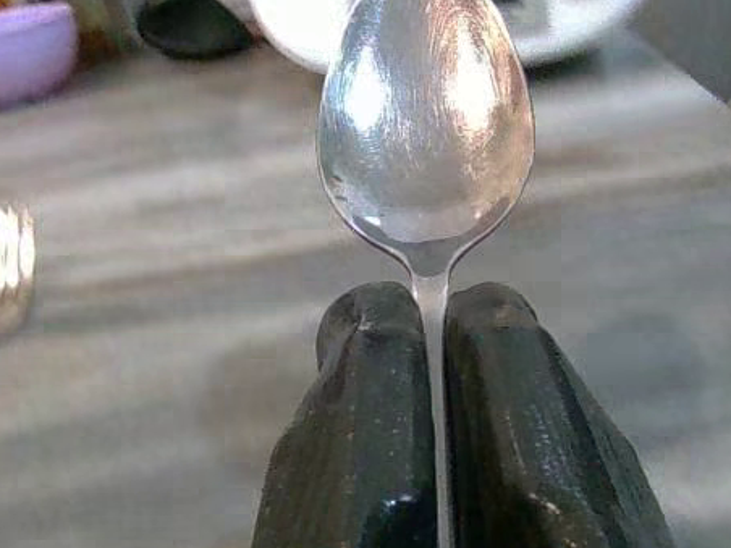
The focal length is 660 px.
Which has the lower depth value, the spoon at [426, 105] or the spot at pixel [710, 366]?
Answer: spoon at [426, 105]
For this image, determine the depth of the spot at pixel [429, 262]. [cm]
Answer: 11.6
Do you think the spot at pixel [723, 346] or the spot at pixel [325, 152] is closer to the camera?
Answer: spot at pixel [325, 152]
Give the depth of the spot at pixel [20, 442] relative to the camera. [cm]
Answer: 18.9
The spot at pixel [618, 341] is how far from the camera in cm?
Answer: 18.7
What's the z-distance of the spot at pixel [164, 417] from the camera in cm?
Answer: 18.9
